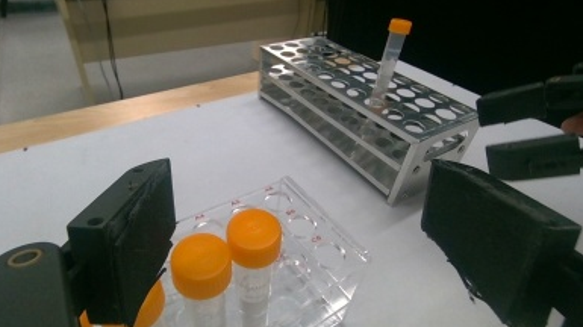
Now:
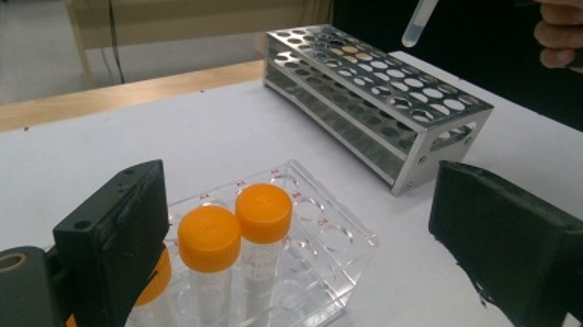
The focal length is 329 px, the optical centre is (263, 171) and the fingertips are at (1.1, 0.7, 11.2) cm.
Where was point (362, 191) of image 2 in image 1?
[358, 202]
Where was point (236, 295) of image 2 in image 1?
[232, 315]
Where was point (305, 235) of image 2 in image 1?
[300, 250]
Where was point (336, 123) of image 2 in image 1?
[331, 134]
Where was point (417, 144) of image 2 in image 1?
[410, 155]
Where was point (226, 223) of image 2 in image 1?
[217, 250]
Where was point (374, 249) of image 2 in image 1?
[367, 264]
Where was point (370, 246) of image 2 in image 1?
[363, 261]
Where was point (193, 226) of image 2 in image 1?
[184, 255]
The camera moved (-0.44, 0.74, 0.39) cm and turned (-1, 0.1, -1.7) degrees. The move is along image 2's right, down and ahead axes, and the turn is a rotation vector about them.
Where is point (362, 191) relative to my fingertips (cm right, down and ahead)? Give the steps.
Same point in image 1: (358, 202)
Lens distortion: small
Corrected for the turn = (358, 202) rotated by (1, -0.1, 1.7) degrees = (356, 199)
Shift in y = 199 - 191 = 8 px, too small to triangulate
Depth: about 30.5 cm
Right of the camera = (x - centre x) * depth / focal length = (362 - 263) * 30.5 / 329 = 9.2 cm
Down from the camera = (y - centre y) * depth / focal length = (191 - 171) * 30.5 / 329 = 1.9 cm
Offset = (right, down, depth) - fingertips = (9.2, 1.9, 30.5) - (1.1, 0.7, 11.2) = (8.1, 1.2, 19.3) cm
Would the fingertips close on that exact spot? no
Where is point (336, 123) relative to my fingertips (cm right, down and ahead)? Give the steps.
Same point in image 1: (331, 134)
Lens distortion: small
Corrected for the turn = (331, 134) rotated by (1, -0.1, 1.7) degrees = (332, 130)
Shift in y = 130 - 123 = 7 px, too small to triangulate
Depth: about 35.1 cm
Right of the camera = (x - centre x) * depth / focal length = (336 - 263) * 35.1 / 329 = 7.8 cm
Down from the camera = (y - centre y) * depth / focal length = (123 - 171) * 35.1 / 329 = -5.1 cm
Offset = (right, down, depth) - fingertips = (7.8, -5.1, 35.1) - (1.1, 0.7, 11.2) = (6.7, -5.8, 23.9) cm
Would the fingertips close on that exact spot? no
